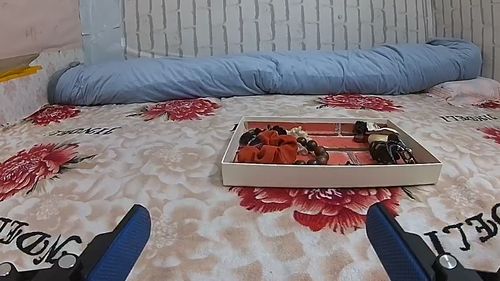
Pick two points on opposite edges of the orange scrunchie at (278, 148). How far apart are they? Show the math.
Real span ~ 7.7 cm
Opposite edges: (245, 146), (297, 148)
Apparent span = sqrt((297 - 245)**2 + (148 - 146)**2) = 52 px
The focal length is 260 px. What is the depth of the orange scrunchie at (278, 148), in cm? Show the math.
Distance from the camera = focal length * real span / apparent span = 260 * 7.7 / 52 = 38.5 cm
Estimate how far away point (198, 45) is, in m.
1.304
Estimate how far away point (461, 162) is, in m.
0.366
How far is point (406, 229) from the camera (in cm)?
24.8
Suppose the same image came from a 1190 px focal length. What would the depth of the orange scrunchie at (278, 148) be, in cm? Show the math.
Distance from the camera = focal length * real span / apparent span = 1190 * 7.7 / 52 = 176.2 cm
